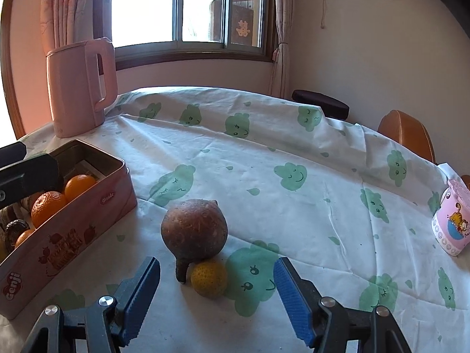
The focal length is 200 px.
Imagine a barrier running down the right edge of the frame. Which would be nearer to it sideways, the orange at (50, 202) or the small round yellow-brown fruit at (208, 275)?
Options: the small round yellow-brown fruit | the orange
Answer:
the small round yellow-brown fruit
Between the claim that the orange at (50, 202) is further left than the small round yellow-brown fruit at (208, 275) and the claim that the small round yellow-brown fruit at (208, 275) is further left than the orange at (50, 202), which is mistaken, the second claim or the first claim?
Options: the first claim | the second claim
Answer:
the second claim
